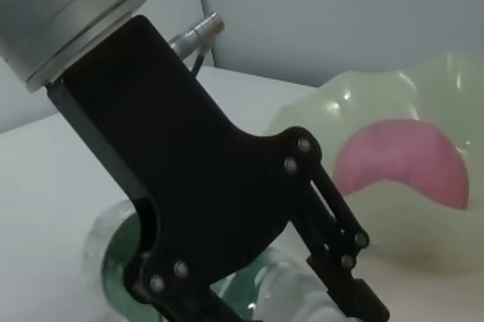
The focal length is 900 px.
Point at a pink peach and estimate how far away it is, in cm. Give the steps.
Position in the image: (397, 162)
Opposite edges: (338, 152), (466, 168)
Size in pixels = sqrt((466 - 338)**2 + (168 - 152)**2) = 129 px
Physical size ~ 6.7 cm
Distance from the camera = focal length * physical size / size in pixels = 900 * 6.7 / 129 = 46.7 cm
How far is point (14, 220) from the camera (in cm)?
65.2
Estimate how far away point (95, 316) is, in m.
0.49
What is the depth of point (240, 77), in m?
0.89
